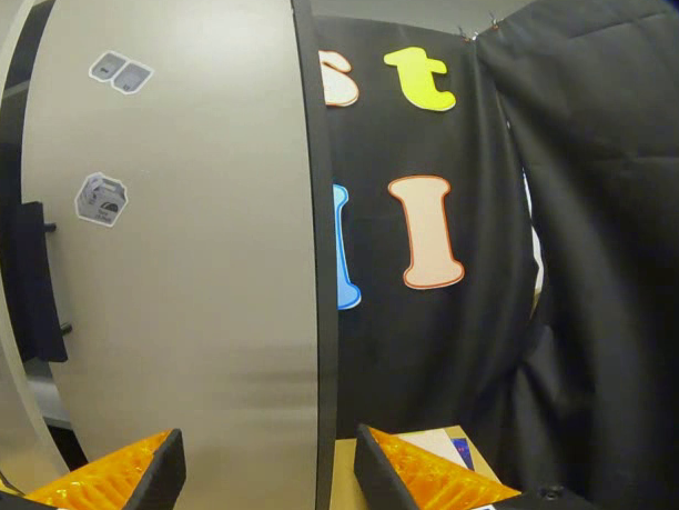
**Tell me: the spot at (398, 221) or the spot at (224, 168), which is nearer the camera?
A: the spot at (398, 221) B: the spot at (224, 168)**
B: the spot at (224, 168)

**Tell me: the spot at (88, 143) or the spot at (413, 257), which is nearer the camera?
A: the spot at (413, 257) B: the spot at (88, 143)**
B: the spot at (88, 143)

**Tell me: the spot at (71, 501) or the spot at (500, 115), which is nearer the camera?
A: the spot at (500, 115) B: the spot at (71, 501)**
B: the spot at (71, 501)

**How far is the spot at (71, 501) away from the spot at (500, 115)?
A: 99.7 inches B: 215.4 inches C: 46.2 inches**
C: 46.2 inches

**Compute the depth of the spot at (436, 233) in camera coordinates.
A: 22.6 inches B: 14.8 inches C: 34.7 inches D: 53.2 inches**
C: 34.7 inches

